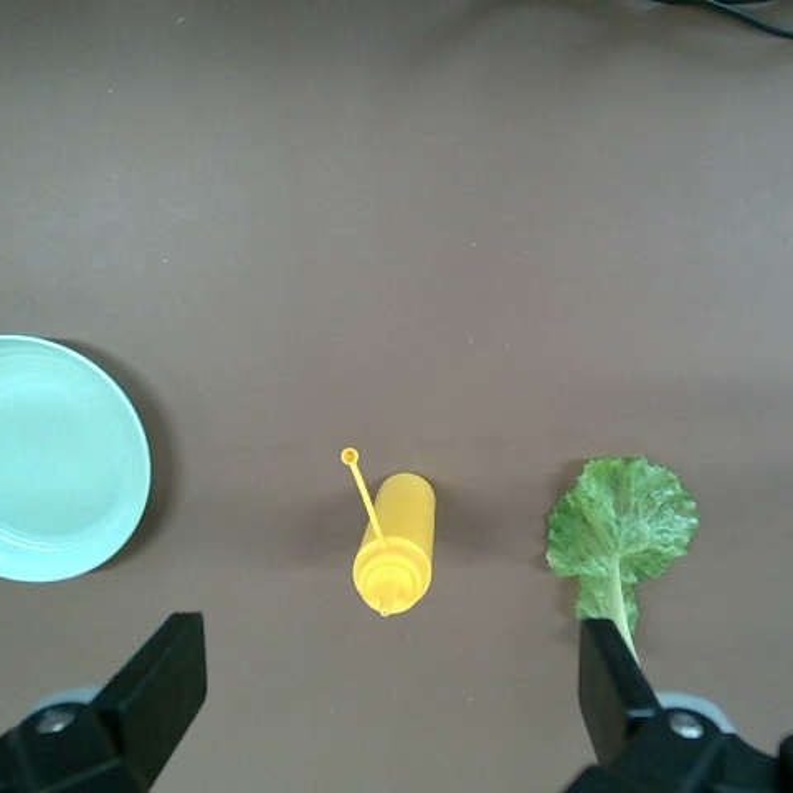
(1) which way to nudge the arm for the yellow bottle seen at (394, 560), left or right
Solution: left
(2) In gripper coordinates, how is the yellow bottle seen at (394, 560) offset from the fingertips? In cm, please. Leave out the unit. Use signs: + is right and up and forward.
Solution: [-1.4, -5.8, 20.4]
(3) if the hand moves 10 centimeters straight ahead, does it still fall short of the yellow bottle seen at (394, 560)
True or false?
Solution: true
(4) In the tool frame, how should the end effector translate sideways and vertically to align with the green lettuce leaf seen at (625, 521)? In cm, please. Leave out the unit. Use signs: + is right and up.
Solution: [15.9, -7.5]
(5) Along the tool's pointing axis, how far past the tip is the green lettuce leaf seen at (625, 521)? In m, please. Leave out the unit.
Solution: 0.331
